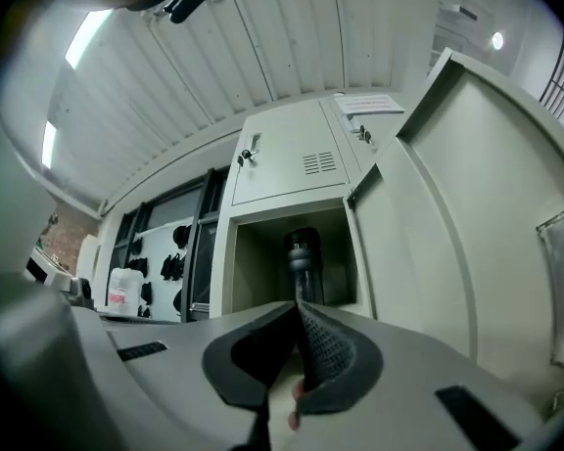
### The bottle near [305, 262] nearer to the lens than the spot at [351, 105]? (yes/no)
Yes.

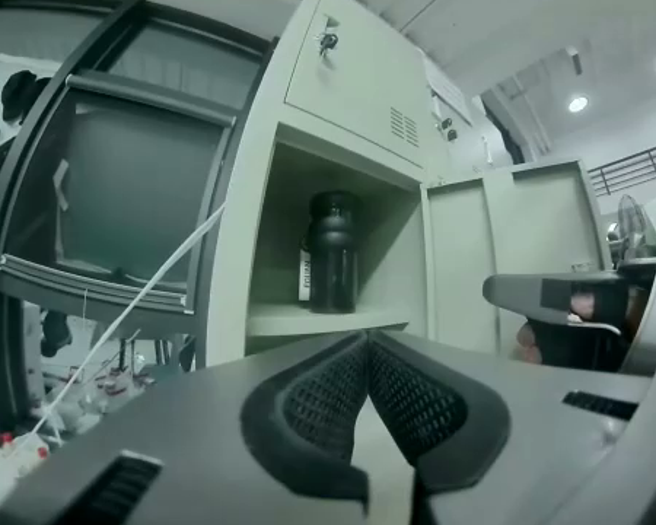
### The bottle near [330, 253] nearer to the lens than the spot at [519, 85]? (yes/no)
Yes.

